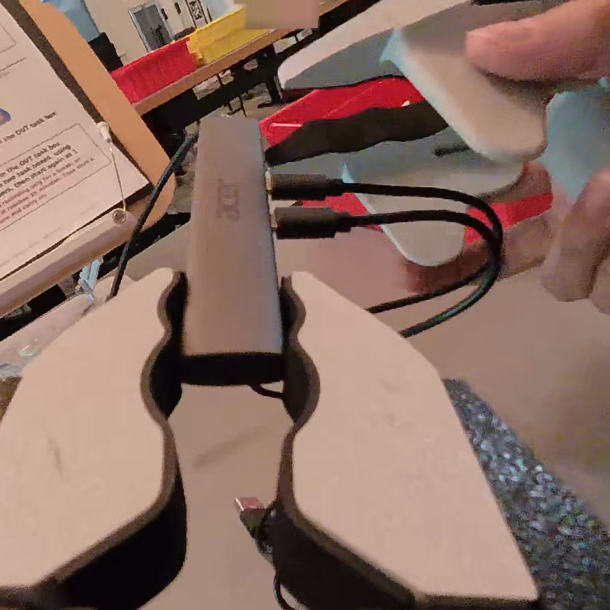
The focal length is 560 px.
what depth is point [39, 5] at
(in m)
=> roughly 0.486 m
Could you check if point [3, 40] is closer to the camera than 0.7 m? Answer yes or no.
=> yes
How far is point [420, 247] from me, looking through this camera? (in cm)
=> roughly 20.6 cm
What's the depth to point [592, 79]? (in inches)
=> roughly 6.9 in
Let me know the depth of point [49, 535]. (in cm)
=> roughly 6.3 cm
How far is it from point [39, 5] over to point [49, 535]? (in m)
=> roughly 0.557 m
